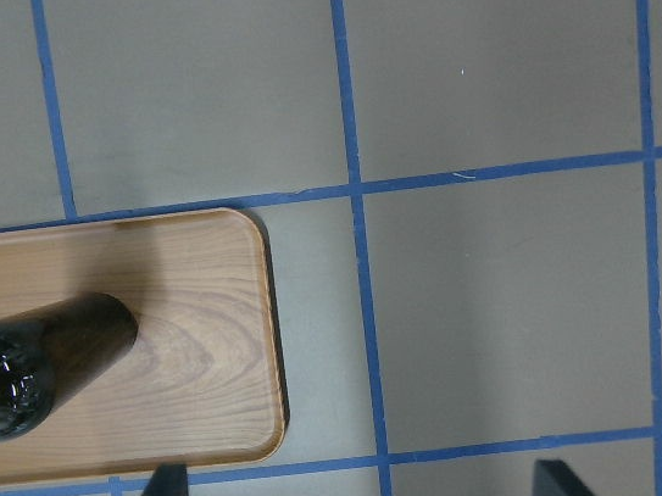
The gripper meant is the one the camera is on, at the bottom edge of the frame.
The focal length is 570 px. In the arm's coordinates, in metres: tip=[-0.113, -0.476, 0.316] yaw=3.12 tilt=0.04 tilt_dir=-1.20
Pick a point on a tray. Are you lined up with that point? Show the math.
Tray: pixel (194, 396)
Going straight down, the gripper lands at: (336, 312)
Offset right in the image ≈ -0.126 m
Offset up in the image ≈ -0.072 m
Image right, in the arm's axes = (cos(yaw), sin(yaw)) = (cos(3.12), sin(3.12)) = (-1.000, 0.022)
Image up, in the arm's axes = (-sin(yaw), cos(yaw)) = (-0.022, -1.000)
Move = offset right × image right + offset up × image up = -0.126 × (-1.000, 0.022) + (-0.072) × (-0.022, -1.000) = (0.128, 0.069) m
New position = tip + move = (-0.113, -0.476) + (0.128, 0.069) = (0.015, -0.407) m
Length of the move = √(0.128² + 0.069²) = 0.145 m
Lined up (within 0.02 m)? 0.145 ≥ 0.02, so no
